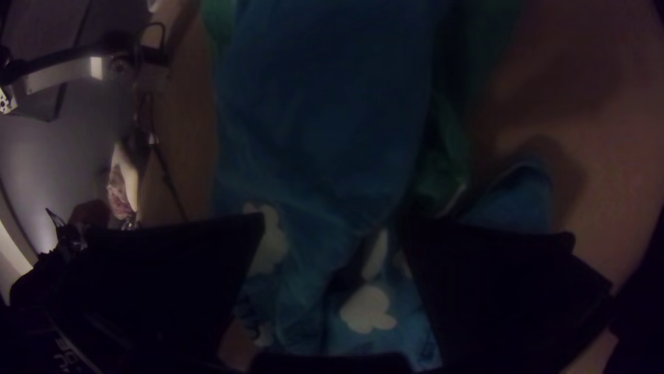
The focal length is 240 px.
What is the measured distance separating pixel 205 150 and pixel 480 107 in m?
0.299

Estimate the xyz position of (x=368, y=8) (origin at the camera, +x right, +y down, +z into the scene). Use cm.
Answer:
(1.9, -8.1, 10.8)

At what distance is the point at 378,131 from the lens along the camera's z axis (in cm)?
11.8

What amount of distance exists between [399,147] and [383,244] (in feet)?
0.168

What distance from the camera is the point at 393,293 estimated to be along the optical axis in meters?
0.109

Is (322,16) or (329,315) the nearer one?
(322,16)

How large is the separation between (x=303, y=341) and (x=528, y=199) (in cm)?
19.9

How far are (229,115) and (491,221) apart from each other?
18.2cm

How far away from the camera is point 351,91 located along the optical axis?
0.397 feet

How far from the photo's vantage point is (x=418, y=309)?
10.1 cm

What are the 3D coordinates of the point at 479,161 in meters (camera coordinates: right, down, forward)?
(0.104, 0.002, 0.146)

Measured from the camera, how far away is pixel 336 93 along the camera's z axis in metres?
0.124

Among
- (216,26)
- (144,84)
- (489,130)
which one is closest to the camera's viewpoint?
(489,130)

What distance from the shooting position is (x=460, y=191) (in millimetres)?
131

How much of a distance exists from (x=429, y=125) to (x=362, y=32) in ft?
0.205

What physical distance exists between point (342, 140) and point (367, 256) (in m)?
0.065

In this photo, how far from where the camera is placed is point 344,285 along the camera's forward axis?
13.4cm

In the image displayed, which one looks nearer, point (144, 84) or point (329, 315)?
point (329, 315)

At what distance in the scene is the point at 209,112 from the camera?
266mm

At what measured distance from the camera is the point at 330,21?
116 mm

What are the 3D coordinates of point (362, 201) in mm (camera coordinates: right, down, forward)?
(15, 21, 117)

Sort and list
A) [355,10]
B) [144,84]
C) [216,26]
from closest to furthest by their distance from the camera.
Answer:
1. [355,10]
2. [216,26]
3. [144,84]

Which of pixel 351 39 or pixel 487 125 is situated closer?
pixel 351 39
